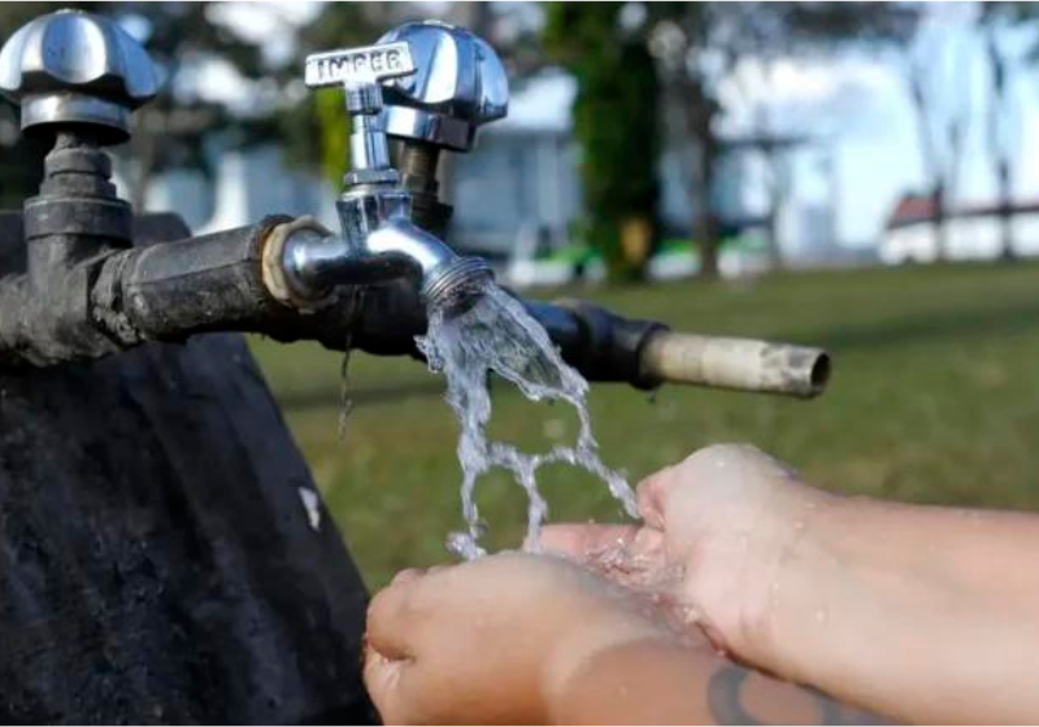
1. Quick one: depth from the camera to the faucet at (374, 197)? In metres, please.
1.013 m
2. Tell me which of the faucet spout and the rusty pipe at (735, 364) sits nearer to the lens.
the faucet spout
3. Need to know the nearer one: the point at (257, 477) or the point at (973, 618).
the point at (973, 618)
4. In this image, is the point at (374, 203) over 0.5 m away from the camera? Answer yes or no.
yes
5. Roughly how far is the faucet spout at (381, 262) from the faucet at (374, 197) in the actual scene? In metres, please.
0.023 m
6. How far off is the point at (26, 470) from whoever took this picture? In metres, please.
1.172 m
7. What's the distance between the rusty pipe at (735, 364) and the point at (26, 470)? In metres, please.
0.332 m
